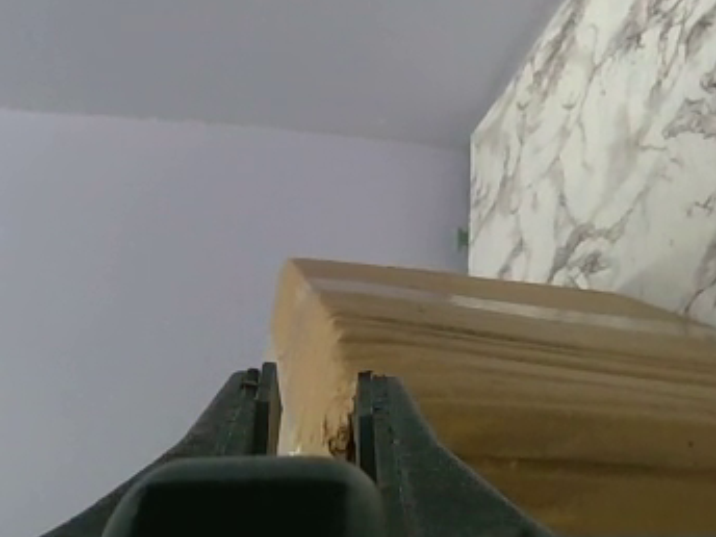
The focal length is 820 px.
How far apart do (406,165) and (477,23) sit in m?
0.261

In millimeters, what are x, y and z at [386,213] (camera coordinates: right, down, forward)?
(32, -62, 921)

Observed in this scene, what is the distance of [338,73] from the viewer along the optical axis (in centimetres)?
79.5

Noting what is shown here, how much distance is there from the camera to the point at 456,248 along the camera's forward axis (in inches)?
36.34

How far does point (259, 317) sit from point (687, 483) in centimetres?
69.0

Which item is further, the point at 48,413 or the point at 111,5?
the point at 48,413

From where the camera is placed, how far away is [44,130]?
88.4 centimetres

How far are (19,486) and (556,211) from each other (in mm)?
575

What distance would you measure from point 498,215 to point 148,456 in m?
0.422

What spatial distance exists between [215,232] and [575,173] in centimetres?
43.0

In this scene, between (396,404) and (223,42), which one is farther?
(223,42)

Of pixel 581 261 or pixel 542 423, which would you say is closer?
pixel 542 423

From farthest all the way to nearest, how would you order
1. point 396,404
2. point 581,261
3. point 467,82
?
point 467,82 > point 581,261 > point 396,404

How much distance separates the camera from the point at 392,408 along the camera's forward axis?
128mm

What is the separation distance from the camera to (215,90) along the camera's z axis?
83.8 cm

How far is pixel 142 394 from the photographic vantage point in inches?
32.84

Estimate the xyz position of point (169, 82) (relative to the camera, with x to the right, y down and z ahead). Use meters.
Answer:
(-0.188, -0.186, 0.820)

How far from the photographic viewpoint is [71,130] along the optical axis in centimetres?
88.8

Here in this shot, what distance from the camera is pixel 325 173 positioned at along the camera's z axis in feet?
3.022

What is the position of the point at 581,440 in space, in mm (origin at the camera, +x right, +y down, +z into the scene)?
(57, 44, 207)

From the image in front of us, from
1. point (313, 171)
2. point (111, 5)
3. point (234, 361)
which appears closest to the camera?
point (111, 5)

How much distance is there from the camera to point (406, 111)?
86.6cm

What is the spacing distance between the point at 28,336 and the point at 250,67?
35.4 centimetres
